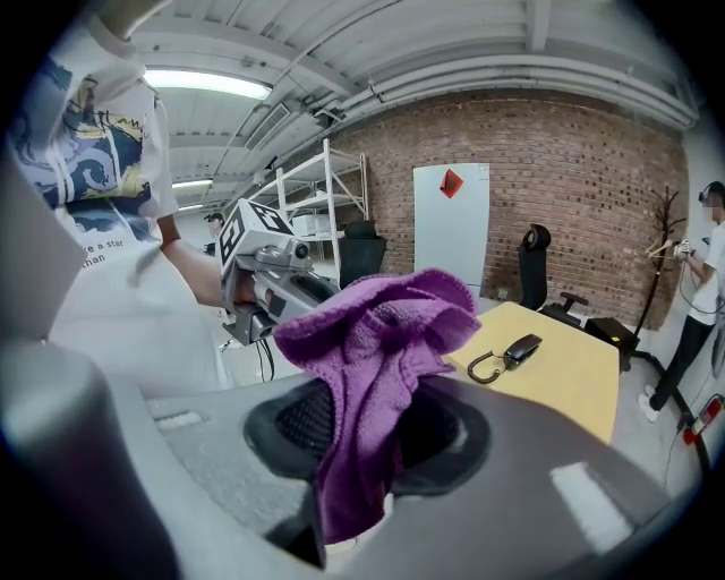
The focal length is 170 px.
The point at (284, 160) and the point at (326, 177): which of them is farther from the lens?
As for the point at (284, 160) and the point at (326, 177), the farther away is the point at (284, 160).
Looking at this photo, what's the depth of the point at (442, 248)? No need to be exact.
The z-distance from the camera to the point at (442, 248) is 1.1 m.
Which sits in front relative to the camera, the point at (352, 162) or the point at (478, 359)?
Measured from the camera, the closer of the point at (352, 162) and the point at (478, 359) is the point at (478, 359).
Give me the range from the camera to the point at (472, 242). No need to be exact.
The depth at the point at (472, 242) is 1.0 m.
